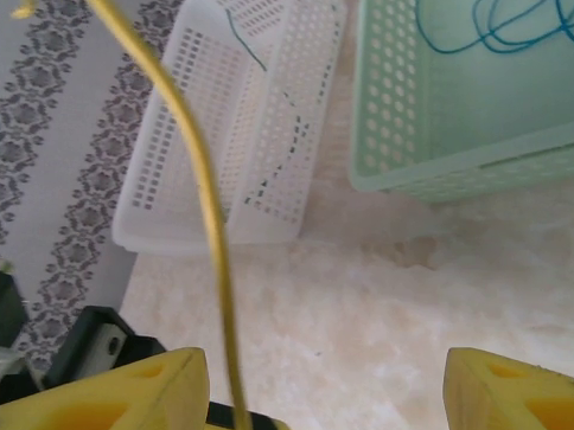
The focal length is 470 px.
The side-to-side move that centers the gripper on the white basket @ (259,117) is 2in to the left.
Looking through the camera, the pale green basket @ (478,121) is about 14in away.
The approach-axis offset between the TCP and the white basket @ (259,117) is 12in.
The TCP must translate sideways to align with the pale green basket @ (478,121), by 5in to the right.
